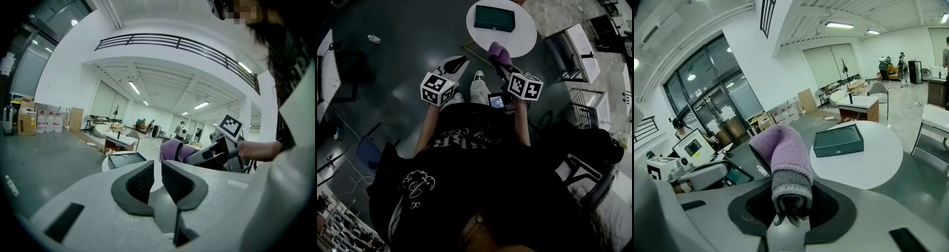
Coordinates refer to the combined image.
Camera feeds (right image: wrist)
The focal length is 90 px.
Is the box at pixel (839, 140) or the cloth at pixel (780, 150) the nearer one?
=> cloth
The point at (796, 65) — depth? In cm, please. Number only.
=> 305.8
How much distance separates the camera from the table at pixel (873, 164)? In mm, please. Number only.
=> 260
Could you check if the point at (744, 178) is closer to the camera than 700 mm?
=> no
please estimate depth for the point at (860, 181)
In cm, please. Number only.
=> 23.8
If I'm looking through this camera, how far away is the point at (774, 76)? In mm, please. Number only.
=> 2929
